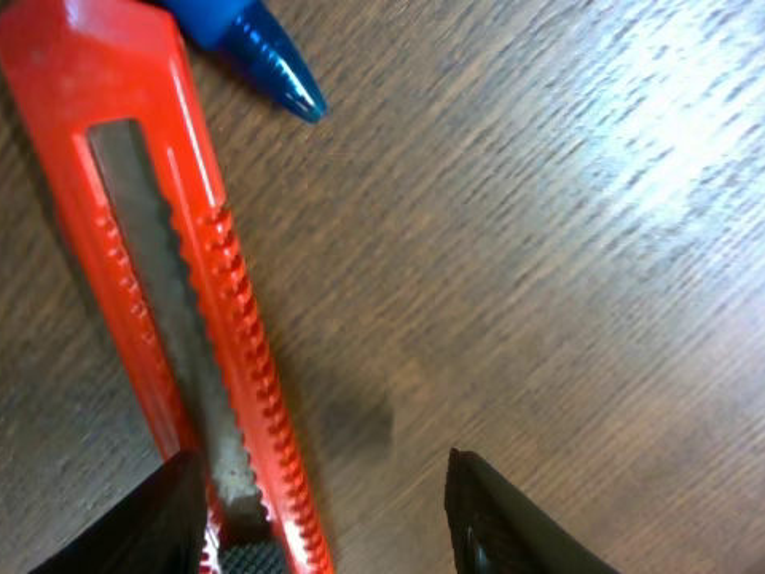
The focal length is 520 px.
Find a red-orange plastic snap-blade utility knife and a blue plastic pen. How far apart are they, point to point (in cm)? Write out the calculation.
Red-orange plastic snap-blade utility knife: at (90, 53), depth ≈ 6.7 cm
Blue plastic pen: at (231, 26), depth ≈ 6.9 cm
Difference in the image plane ≈ 1.9 cm
Depth difference = 6.9 - 6.7 = 0.2 cm
Straight-line distance = sqrt(difference in the image plane^2 + depth difference^2) = sqrt(1.9^2 + 0.2^2) = 1.9 cm
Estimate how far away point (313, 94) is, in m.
0.074
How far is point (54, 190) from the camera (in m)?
0.075
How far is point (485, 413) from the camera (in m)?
0.108
